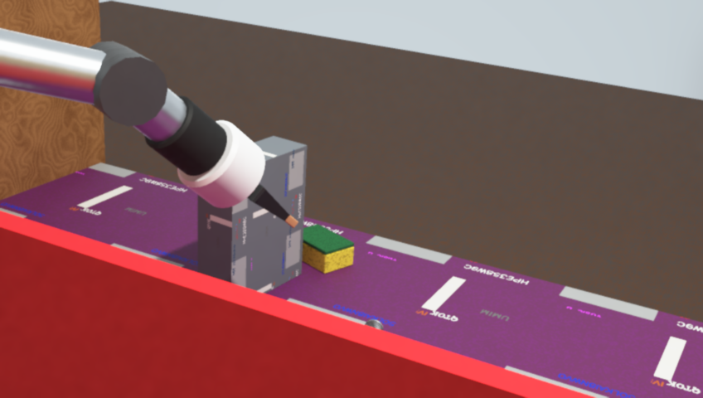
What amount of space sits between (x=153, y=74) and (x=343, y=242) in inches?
22.09

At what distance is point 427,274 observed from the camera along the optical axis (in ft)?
4.532

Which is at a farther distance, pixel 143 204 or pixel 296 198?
pixel 143 204

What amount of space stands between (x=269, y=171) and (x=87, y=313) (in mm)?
625

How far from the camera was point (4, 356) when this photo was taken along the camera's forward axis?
669 mm

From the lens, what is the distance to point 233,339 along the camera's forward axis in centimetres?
55.6

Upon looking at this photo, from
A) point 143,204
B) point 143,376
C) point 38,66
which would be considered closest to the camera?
point 143,376

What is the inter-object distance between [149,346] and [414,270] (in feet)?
2.717

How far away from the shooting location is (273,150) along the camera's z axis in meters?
1.251

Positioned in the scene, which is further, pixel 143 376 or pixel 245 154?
pixel 245 154

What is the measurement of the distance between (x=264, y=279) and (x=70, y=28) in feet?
2.103

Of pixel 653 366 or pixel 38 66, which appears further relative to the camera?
pixel 653 366

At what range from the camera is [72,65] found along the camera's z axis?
85.6 cm

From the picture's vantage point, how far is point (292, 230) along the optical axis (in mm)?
1305

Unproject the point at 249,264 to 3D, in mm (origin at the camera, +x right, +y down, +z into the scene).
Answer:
(-138, 88, 1239)

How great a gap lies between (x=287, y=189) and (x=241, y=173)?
0.919 ft

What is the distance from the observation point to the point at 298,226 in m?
1.317

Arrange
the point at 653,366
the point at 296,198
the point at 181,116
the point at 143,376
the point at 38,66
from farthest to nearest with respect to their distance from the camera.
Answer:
the point at 296,198 > the point at 653,366 > the point at 181,116 > the point at 38,66 > the point at 143,376

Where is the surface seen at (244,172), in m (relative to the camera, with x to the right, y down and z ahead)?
(-0.116, -0.029, 0.993)

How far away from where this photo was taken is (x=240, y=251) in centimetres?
121.7

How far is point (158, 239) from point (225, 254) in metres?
0.270

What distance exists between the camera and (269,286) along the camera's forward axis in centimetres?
129.4

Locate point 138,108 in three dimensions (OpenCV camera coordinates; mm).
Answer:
(-205, -87, 883)
